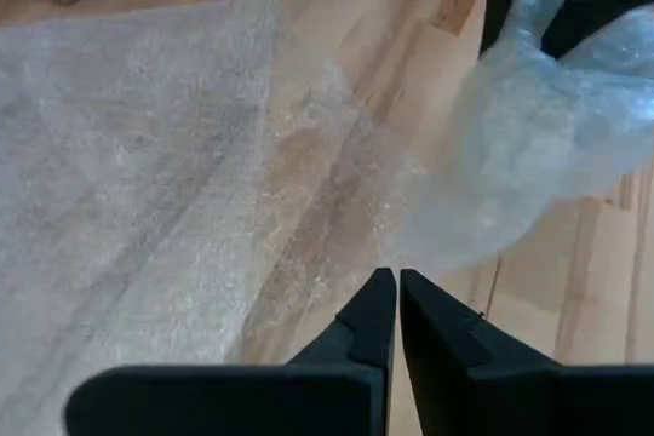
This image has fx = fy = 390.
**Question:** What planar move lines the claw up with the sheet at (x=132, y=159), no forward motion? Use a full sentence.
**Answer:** Centering the claw on the sheet at (x=132, y=159) means moving it 16.7 centimeters to the left and 0.6 centimeters up.

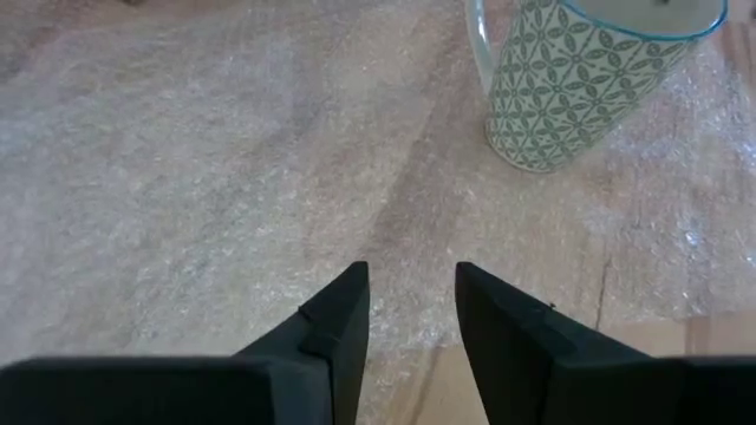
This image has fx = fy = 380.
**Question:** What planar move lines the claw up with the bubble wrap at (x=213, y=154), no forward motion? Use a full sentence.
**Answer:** Centering the claw on the bubble wrap at (x=213, y=154) means moving it 11.8 centimeters to the left and 1.0 centimeters up.

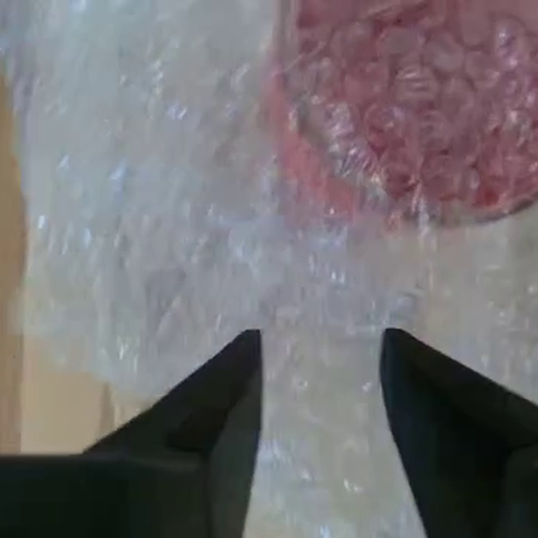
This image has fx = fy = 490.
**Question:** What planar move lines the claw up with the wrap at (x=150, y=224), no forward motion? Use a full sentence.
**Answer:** Centering the claw on the wrap at (x=150, y=224) means moving it 6.8 centimeters to the left and 0.0 centimeters up.

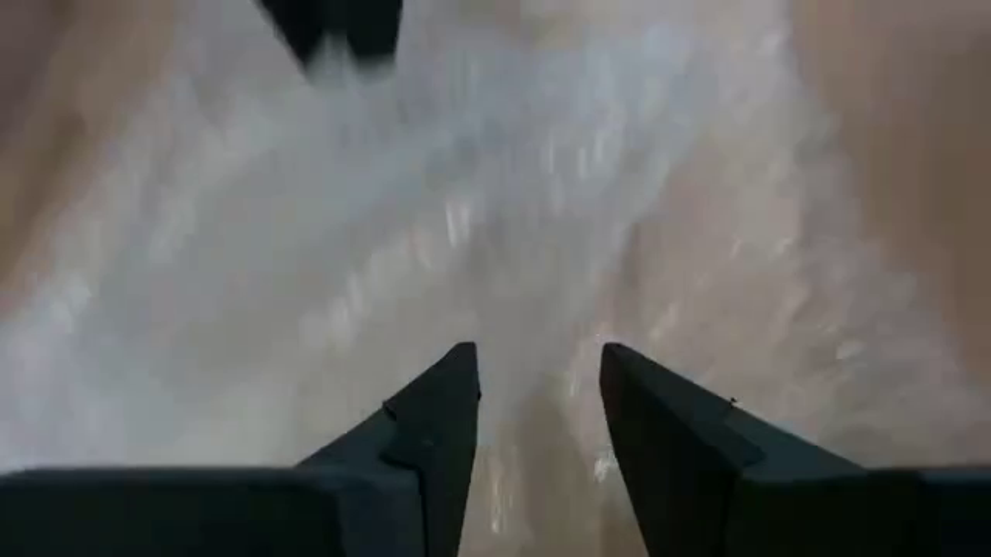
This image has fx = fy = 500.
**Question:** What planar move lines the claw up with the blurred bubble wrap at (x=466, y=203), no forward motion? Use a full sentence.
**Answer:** Centering the claw on the blurred bubble wrap at (x=466, y=203) means moving it 2.1 centimeters to the left and 2.3 centimeters up.

